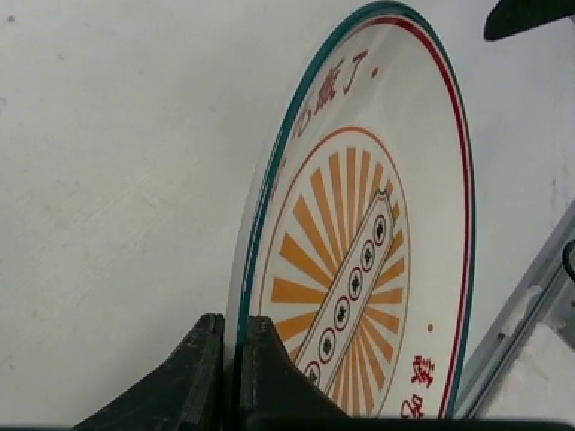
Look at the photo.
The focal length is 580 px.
### Which of pixel (x=8, y=254) and pixel (x=318, y=287) is at the front, depth-wise?
Pixel (x=318, y=287).

### Which of pixel (x=289, y=282) and pixel (x=169, y=157) is at the front, depth-wise?
Pixel (x=289, y=282).

### Which of pixel (x=386, y=67) and pixel (x=480, y=415) is at the front, depth-wise?
Pixel (x=386, y=67).

### Camera-to-pixel (x=245, y=33) range? Roughly is fine. Don't use digits.
Fifty-four centimetres.

### Give me the direct distance from pixel (x=386, y=67) to pixel (x=8, y=254). Roughly is fine. Don't use digits.
Thirty-two centimetres.

